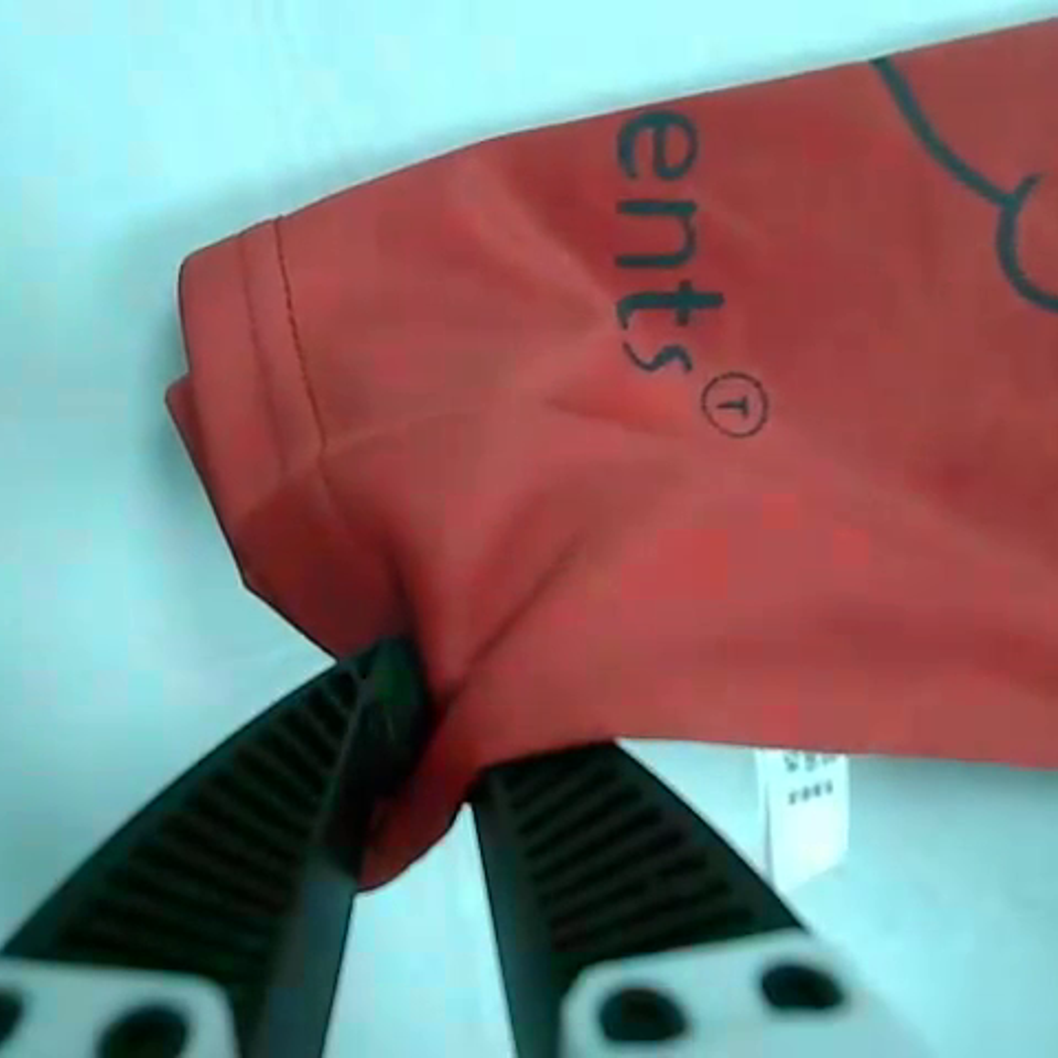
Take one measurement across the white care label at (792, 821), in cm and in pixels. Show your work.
Actual size ≈ 1.7 cm
Edges: (763, 821), (847, 821)
Apparent size = 847 - 763 = 84 px
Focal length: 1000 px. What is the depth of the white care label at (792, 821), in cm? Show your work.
Depth = focal length * actual size / apparent size = 1000 * 1.7 / 84 = 20.2 cm
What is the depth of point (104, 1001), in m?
0.07
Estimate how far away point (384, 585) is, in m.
0.14
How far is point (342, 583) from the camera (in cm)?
14.5
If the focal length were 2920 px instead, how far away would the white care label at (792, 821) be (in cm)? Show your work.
Depth = focal length * actual size / apparent size = 2920 * 1.7 / 84 = 59.1 cm
